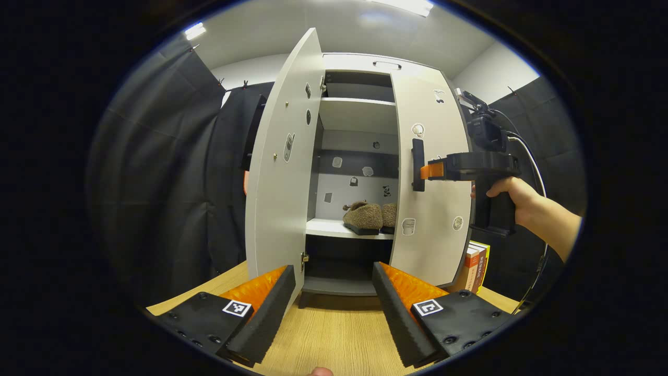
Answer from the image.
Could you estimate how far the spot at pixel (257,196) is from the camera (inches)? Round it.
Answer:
7in
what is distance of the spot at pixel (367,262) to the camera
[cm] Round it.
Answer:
67cm
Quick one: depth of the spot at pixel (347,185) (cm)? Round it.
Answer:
71cm
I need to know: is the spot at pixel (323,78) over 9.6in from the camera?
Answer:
yes
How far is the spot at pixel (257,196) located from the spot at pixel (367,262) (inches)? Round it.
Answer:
26in
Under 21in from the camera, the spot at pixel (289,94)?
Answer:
yes
